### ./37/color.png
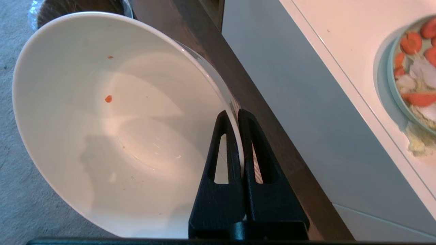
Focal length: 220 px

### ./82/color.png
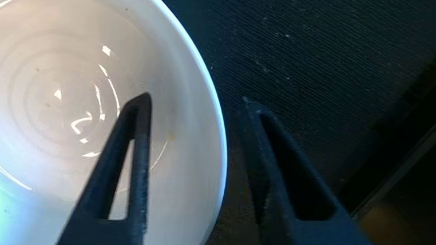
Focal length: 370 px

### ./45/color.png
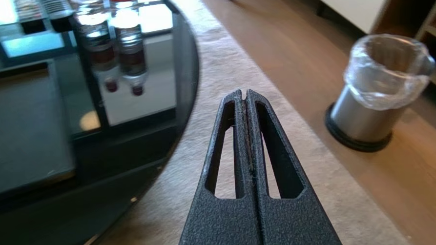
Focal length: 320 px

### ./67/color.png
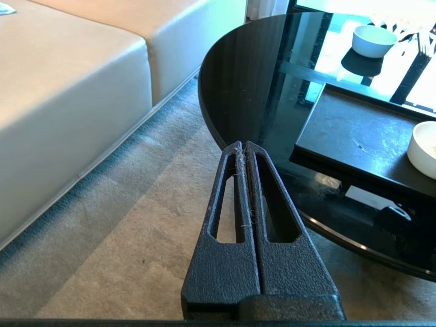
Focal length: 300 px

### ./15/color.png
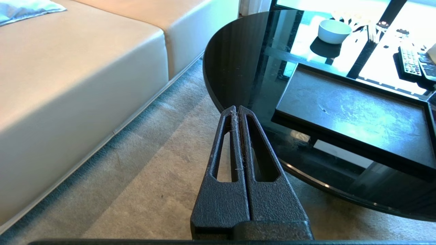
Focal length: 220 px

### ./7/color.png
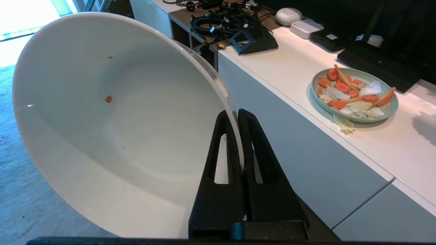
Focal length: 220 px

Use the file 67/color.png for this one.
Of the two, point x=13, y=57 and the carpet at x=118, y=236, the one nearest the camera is point x=13, y=57.
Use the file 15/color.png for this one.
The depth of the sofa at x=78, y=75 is 25 inches.
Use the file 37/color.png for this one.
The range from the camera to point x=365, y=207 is 17 inches.
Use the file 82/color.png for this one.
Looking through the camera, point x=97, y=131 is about 6 inches away.
